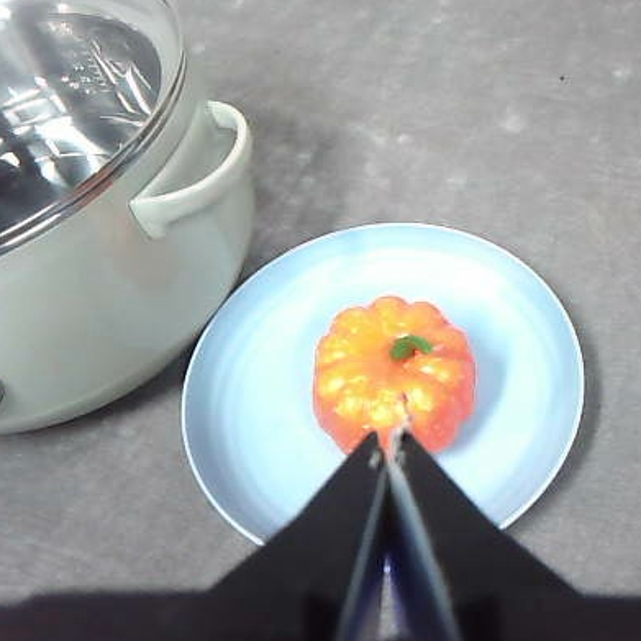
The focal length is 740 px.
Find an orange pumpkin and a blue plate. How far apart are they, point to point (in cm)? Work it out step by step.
Orange pumpkin: pixel (392, 371), depth ≈ 33.0 cm
Blue plate: pixel (251, 409), depth ≈ 38.7 cm
Offset in the image plane ≈ 7.8 cm
Depth offset = 38.7 − 33.0 = 5.7 cm
Total distance = √(offset in the image plane² + depth offset²) = √(7.8² + 5.7²) = 9.7 cm
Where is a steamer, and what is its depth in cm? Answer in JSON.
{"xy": [48, 302], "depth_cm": 31.7}
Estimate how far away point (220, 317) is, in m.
0.398
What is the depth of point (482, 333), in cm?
39.8
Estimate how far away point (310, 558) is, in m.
0.085
